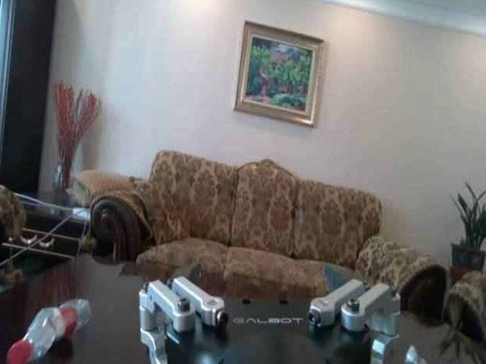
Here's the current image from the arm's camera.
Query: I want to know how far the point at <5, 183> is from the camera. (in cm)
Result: ~207.6cm.
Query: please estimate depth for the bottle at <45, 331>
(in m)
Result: ~0.527m.
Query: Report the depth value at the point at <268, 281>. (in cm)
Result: ~149.4cm.
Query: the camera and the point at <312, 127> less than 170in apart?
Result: Yes.
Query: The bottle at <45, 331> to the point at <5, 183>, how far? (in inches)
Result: ~85.9in.
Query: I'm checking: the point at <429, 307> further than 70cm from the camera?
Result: Yes.
